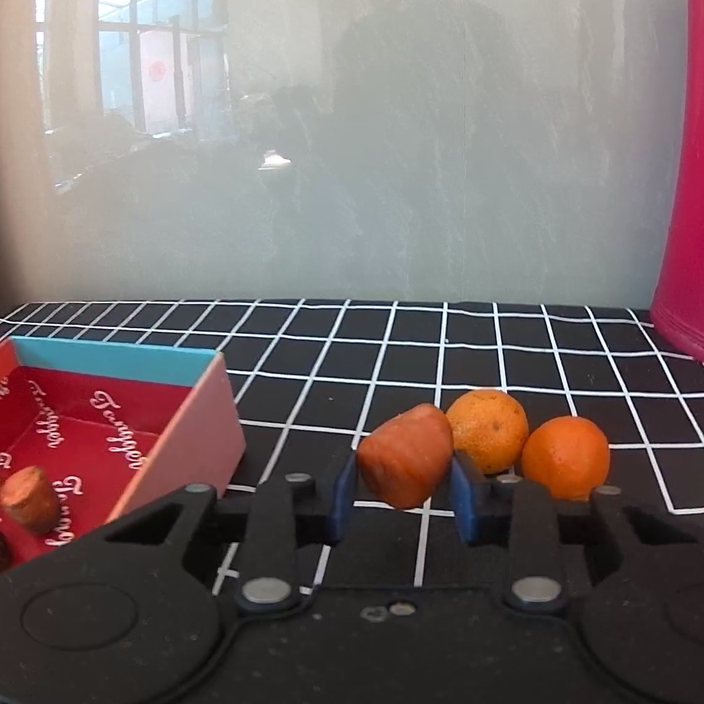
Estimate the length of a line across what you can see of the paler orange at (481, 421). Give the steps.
True size ≈ 3.8 cm
Edges: (455, 399), (521, 454)
Size in pixels = √((521 − 455)² + (454 − 399)²) = 86 px
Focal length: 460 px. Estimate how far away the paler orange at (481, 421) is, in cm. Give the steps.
Distance = focal length × true size ÷ size in pixels = 460 × 3.8 ÷ 86 = 20.3 cm
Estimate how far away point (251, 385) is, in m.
0.27
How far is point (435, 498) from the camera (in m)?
0.20
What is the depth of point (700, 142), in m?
0.24
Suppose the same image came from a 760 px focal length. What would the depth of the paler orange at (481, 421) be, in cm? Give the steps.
Distance = focal length × true size ÷ size in pixels = 760 × 3.8 ÷ 86 = 33.6 cm
